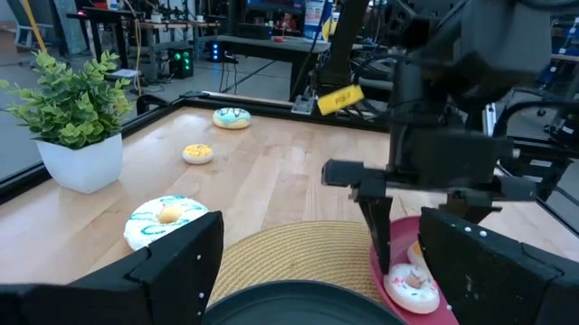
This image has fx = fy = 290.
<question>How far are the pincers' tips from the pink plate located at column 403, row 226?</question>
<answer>Around 27.7 centimeters.</answer>
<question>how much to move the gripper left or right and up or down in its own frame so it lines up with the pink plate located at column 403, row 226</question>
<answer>Right 12.3 centimeters / down 13.3 centimeters.</answer>
